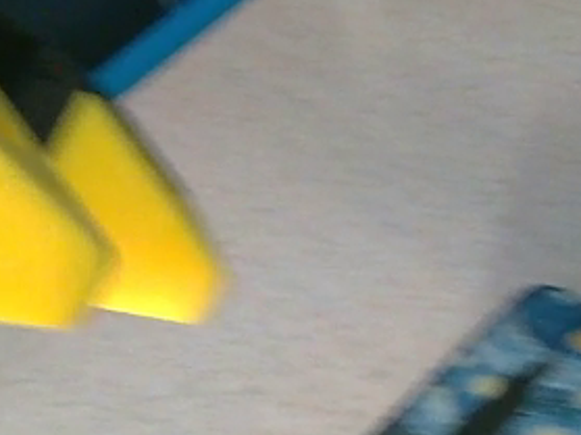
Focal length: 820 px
Camera distance of the surface at column 561, row 209 in cm? Leave out the unit. Answer: 51.6
Say the depth of the surface at column 263, row 86. Report lengths in cm. Leave out the unit. Answer: 69.6
Report the depth value at the surface at column 153, row 334. Report lengths in cm. Leave out the unit. Answer: 54.0
Tell me how far into the scene the surface at column 159, row 80 sits, measured from the camera. Report lengths in cm. Leave out the unit. Answer: 75.3
between the surface at column 63, row 171 and the surface at column 523, row 167 which is further from camera Answer: surface at column 523, row 167
The surface at column 575, row 400 is how far from the camera in cm? Leave out the unit. Answer: 34.8
